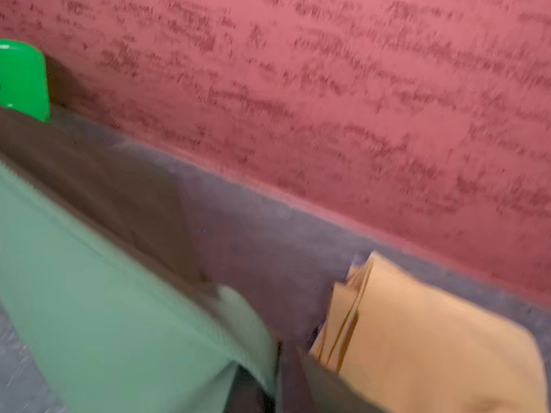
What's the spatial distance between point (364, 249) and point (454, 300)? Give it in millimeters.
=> 141 millimeters
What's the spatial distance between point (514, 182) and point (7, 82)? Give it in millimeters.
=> 739 millimeters
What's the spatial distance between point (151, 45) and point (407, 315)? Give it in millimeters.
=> 461 millimeters
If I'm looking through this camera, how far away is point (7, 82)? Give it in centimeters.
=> 57.5 centimeters
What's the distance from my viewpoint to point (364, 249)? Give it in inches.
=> 21.9 inches
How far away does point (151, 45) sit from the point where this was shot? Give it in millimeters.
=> 530 millimeters
